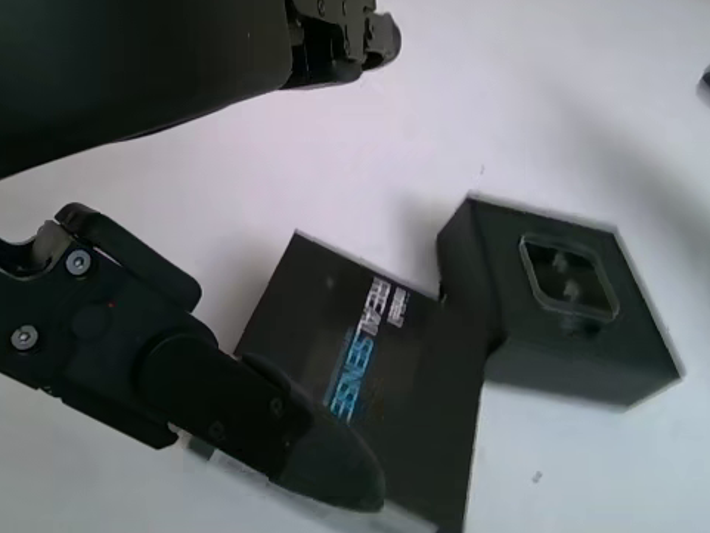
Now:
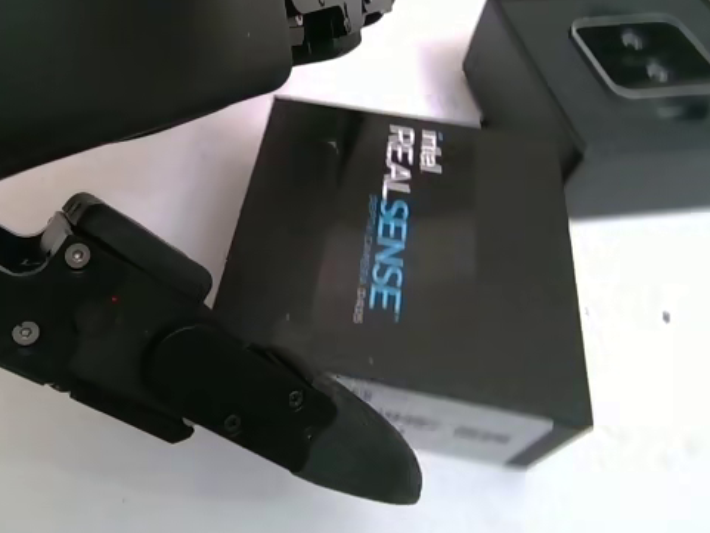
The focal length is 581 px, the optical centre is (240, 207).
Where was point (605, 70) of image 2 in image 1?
[537, 279]
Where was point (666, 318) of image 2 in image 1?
[536, 479]
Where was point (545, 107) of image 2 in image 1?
[487, 294]
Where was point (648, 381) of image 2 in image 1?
[512, 524]
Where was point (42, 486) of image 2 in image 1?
[33, 480]
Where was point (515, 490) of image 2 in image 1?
out of view
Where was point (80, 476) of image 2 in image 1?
[66, 480]
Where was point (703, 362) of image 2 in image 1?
[555, 520]
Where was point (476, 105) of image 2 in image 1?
[438, 273]
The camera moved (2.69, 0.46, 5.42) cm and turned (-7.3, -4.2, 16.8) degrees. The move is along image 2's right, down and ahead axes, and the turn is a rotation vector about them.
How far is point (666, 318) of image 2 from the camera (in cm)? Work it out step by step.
Match in image 1: (536, 479)
Lens distortion: small
With the camera's turn undone = (536, 479) rotated by (7.3, 4.2, -16.8) degrees = (635, 303)
Shift in x = 635 - 666 = -31 px
Pixels from centre = 635 - 240 = 395 px
Depth = (focal length * move right - pixels from centre * move ahead) / shift = (581 * 2.69 - 395 * 5.42) / (-31) = (1562.89 - 2140.9) / (-31) = -578.01 / (-31) = 18.6 cm
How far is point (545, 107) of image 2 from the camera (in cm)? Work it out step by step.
Match in image 1: (487, 294)
Lens distortion: small
With the camera's turn undone = (487, 294) rotated by (7.3, 4.2, -16.8) degrees = (542, 139)
Shift in y = 139 - 107 = 32 px
Pixels from centre = 139 - 207 = -68 px
Depth = (focal length * move down - pixels from centre * move ahead) / shift = (581 * 0.46 - (-68) * 5.42) / 32 = (267.26 - (-368.56)) / 32 = 635.82 / 32 = 19.9 cm
